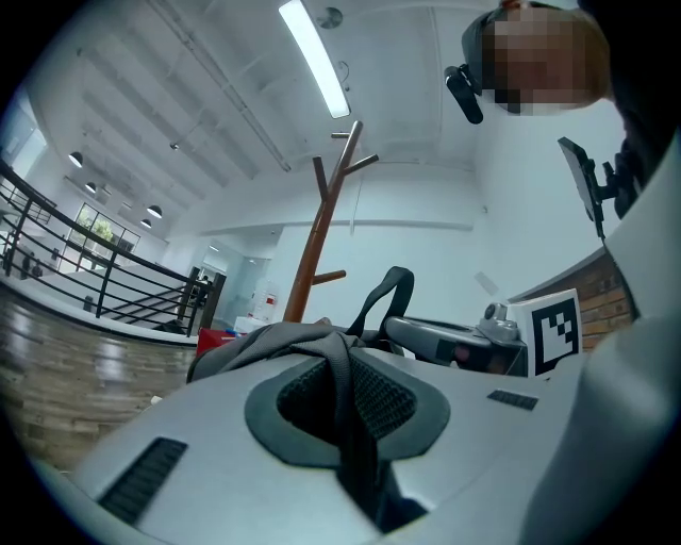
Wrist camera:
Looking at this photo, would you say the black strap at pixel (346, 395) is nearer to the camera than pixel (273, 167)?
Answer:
yes
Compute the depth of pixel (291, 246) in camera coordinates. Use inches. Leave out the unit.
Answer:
79.9
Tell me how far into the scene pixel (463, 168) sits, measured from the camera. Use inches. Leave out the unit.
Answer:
61.5
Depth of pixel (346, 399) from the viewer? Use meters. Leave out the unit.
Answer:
0.090
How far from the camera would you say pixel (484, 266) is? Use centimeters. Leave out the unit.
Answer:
118.4
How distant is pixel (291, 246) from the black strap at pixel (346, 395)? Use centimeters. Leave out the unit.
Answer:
208.5
